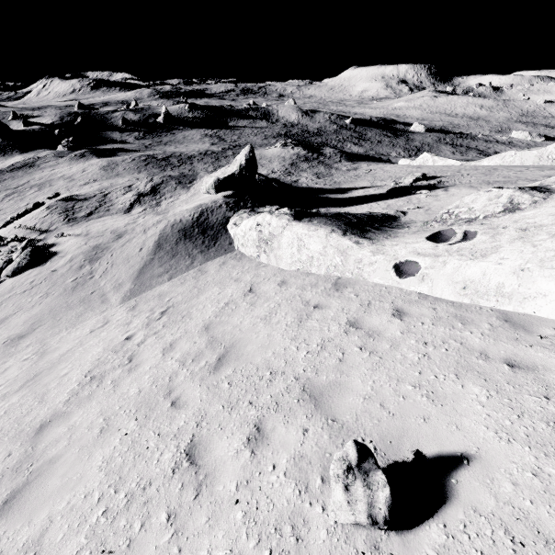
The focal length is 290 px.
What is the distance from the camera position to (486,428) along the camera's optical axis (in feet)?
12.5

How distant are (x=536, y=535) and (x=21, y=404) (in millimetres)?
10054

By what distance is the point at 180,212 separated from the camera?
59.7 feet

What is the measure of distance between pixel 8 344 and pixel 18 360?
1.62 meters

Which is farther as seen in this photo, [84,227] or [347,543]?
[84,227]

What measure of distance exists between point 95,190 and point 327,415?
106ft

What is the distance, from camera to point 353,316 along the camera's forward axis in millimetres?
7129

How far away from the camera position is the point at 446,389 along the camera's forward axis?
4553 millimetres

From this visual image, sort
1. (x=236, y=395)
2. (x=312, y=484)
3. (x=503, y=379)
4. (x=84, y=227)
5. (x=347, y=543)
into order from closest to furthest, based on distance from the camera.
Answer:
(x=347, y=543) → (x=312, y=484) → (x=503, y=379) → (x=236, y=395) → (x=84, y=227)

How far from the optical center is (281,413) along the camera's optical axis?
499 cm

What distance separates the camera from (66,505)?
4540 mm

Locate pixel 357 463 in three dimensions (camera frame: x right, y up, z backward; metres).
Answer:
(0.91, -2.11, -3.36)

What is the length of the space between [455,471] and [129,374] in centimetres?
702

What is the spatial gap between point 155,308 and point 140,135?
80.4m

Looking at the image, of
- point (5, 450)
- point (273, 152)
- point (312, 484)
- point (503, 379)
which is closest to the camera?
point (312, 484)

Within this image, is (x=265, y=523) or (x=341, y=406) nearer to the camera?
(x=265, y=523)

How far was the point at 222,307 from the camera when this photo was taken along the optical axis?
9563 mm

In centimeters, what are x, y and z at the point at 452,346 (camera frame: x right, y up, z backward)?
(318, -126, -535)

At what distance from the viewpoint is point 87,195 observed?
89.3 feet

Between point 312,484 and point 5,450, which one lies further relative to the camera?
point 5,450

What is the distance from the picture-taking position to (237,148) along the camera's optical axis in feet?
193

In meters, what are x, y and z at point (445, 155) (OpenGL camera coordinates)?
(42.07, 30.62, -73.29)

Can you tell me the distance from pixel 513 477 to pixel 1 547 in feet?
22.3
